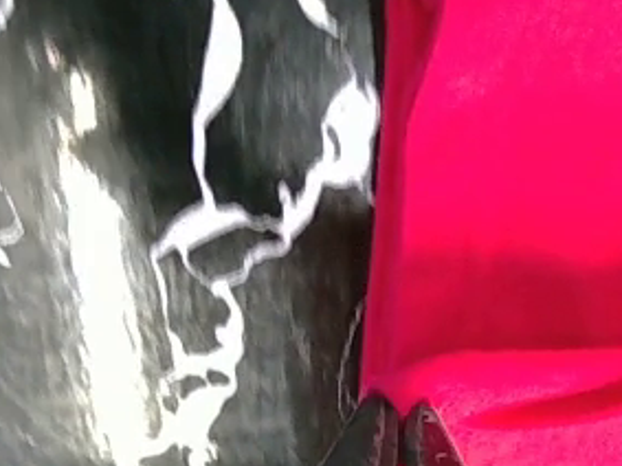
Query: Camera distance of the point at (372, 124) (millimetres)? No need to be exact.
Result: 173
Query: Along the viewing direction, how far away is the point at (524, 163) (millimetres)? No need to be exact.
Result: 172
Query: Depth estimate for the point at (379, 451), please. [millimetres] No need to be exact.
Result: 112
